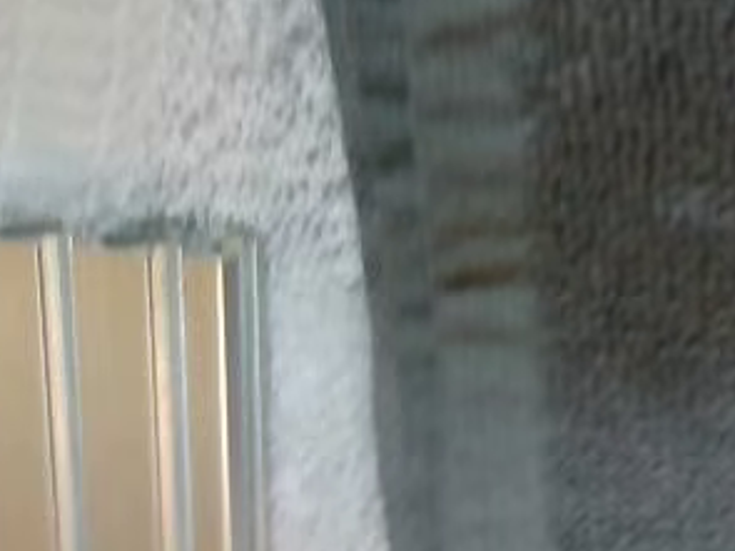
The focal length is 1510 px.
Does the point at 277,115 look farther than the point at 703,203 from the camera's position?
Yes

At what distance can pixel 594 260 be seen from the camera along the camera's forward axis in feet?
0.62

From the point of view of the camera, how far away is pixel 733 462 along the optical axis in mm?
191

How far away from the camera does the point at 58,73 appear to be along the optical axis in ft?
0.76

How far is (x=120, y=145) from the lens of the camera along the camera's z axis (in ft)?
0.76

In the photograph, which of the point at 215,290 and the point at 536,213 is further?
the point at 215,290

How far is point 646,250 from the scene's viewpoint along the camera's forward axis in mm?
188

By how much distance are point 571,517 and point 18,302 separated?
92mm

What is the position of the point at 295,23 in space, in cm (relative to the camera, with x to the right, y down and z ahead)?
(-1.0, -3.6, 21.7)

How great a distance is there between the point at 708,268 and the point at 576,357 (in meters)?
0.02

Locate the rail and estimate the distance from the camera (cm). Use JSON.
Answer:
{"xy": [46, 509], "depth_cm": 24.1}

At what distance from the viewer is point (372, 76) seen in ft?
0.64

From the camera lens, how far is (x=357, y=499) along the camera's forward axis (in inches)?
9.32

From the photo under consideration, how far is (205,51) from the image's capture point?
0.22 meters

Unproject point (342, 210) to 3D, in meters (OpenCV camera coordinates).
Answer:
(-0.004, -0.010, 0.223)

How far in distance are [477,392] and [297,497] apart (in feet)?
0.17

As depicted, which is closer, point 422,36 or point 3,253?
point 422,36
